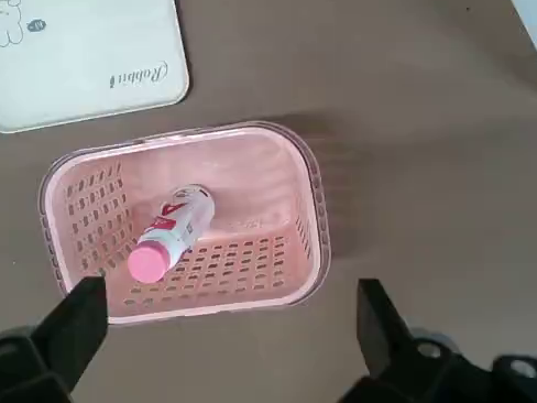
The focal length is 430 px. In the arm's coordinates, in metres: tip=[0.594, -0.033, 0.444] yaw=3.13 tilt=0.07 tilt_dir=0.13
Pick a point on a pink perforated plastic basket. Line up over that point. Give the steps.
Pink perforated plastic basket: pixel (305, 194)
Spot straight below the gripper: (278, 139)
Error right in the image ~ 0.033 m
Error up in the image ~ -0.035 m
Image right, in the arm's axes = (cos(yaw), sin(yaw)) = (cos(3.13), sin(3.13)) = (-1.000, 0.012)
Image up, in the arm's axes = (-sin(yaw), cos(yaw)) = (-0.012, -1.000)
Move = error right * image right + error up * image up = 0.033 * (-1.000, 0.012) + (-0.035) * (-0.012, -1.000) = (-0.033, 0.035) m
Goal = tip + move = (0.594, -0.033) + (-0.033, 0.035) = (0.561, 0.002) m
Length of the move = sqrt((-0.033)**2 + 0.035**2) = 0.048 m
Lined up already (within 0.02 m)? 0.048 >= 0.02, so no
